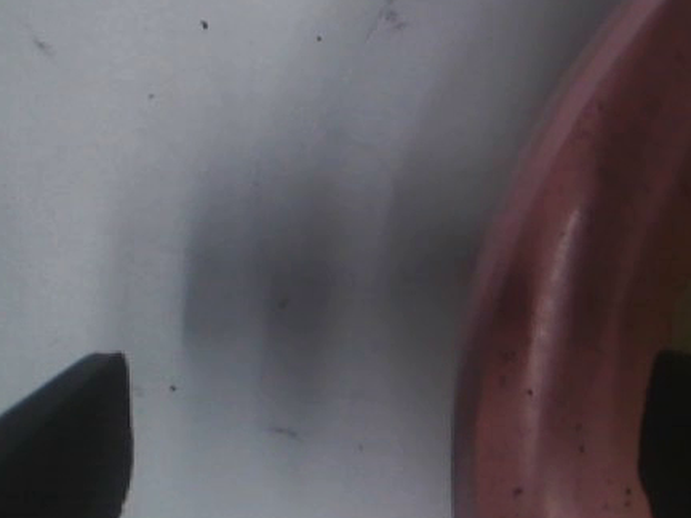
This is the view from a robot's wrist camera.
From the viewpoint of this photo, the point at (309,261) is 14.8 centimetres away.
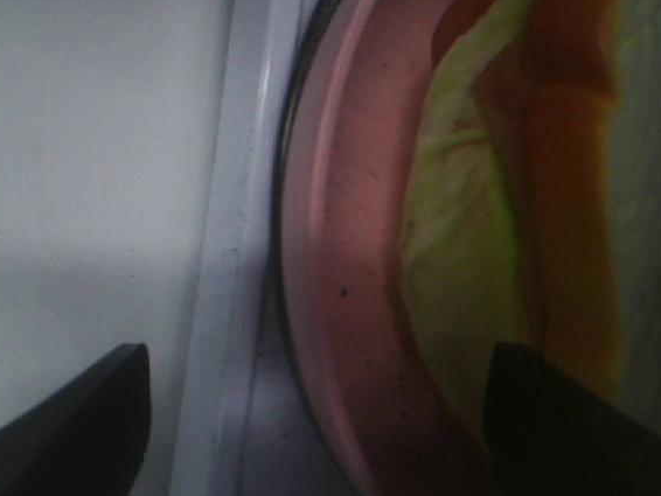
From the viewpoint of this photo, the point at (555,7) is 13.4 centimetres away.
